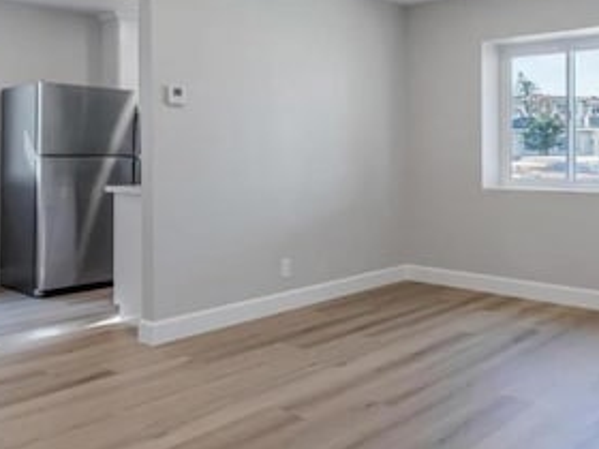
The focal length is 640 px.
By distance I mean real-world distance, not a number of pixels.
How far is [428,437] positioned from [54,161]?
14.1ft

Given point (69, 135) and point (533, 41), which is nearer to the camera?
point (533, 41)

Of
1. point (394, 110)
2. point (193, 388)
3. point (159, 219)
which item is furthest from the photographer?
point (394, 110)

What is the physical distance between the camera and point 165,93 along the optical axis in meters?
4.12

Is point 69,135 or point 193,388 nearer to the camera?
point 193,388

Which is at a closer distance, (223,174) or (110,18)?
(223,174)

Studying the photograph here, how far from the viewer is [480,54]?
5.06 m

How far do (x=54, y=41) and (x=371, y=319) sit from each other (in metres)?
4.15

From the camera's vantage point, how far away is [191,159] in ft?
14.0

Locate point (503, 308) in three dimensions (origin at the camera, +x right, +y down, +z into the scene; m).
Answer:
(1.51, 0.62, 4.64)

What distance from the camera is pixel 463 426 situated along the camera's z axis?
276cm

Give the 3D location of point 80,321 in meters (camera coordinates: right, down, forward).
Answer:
(-1.48, 0.65, 4.95)

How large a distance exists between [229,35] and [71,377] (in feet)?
7.45

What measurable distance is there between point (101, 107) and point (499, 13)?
11.8 feet

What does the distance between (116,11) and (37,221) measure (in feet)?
6.79

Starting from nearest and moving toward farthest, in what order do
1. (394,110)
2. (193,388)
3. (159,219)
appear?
(193,388)
(159,219)
(394,110)

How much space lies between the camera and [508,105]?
203 inches

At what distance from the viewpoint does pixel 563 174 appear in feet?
15.9

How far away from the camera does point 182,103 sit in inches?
165

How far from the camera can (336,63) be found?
509 centimetres

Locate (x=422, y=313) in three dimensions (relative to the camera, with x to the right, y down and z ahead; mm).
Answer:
(900, 633, 4639)

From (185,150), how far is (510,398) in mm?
2465

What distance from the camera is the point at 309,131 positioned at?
4.96 metres
